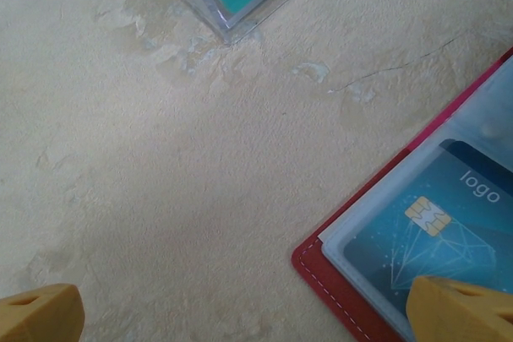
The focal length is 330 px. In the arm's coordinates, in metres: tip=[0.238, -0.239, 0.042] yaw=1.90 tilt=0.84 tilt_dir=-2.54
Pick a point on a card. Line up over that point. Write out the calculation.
Card: pixel (446, 227)
Spot straight below the gripper: (264, 294)
Offset right in the image: about 0.059 m
Offset up in the image: about 0.019 m
Image right, in the arm's axes = (cos(yaw), sin(yaw)) = (cos(1.90), sin(1.90)) = (-0.323, 0.946)
Image up, in the arm's axes = (-sin(yaw), cos(yaw)) = (-0.946, -0.323)
Move = offset right * image right + offset up * image up = 0.059 * (-0.323, 0.946) + 0.019 * (-0.946, -0.323) = (-0.037, 0.050) m
New position = tip + move = (0.238, -0.239) + (-0.037, 0.050) = (0.201, -0.189) m
Length of the move = sqrt((-0.037)^2 + 0.050^2) = 0.062 m
Lined up already (within 0.02 m)? 0.062 >= 0.02, so no
